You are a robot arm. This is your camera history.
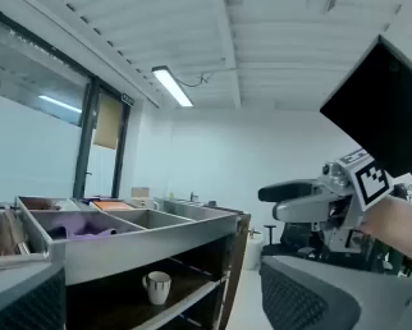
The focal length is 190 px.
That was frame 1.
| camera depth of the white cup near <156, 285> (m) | 0.6 |
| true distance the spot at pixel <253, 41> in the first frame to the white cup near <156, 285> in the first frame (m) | 2.6 |
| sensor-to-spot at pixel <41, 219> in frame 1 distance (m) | 0.4 |
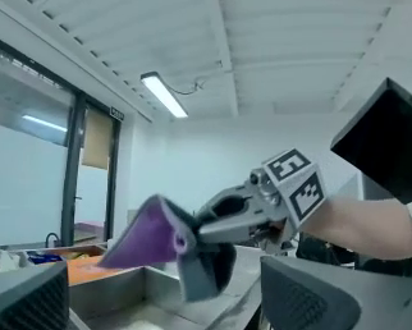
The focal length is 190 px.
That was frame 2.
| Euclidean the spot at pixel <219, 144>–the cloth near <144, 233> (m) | 3.4 |
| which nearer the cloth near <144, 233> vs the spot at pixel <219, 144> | cloth near <144, 233> |
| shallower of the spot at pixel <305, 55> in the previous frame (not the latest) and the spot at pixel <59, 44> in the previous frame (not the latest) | spot at pixel <59, 44> in the previous frame (not the latest) |
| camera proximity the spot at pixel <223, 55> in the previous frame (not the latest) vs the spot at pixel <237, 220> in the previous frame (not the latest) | spot at pixel <237, 220> in the previous frame (not the latest) |
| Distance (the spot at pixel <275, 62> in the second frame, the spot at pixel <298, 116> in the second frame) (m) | 1.4 |
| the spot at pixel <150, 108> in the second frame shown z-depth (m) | 3.5 |
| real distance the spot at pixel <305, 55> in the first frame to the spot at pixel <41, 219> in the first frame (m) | 3.0 |
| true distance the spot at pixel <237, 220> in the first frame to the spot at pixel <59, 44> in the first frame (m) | 2.7 |
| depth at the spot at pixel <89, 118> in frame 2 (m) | 2.4 |
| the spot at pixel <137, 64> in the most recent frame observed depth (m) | 2.3 |
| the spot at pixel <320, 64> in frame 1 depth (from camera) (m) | 2.4 |
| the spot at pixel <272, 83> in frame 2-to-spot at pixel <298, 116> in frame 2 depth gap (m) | 0.6 |
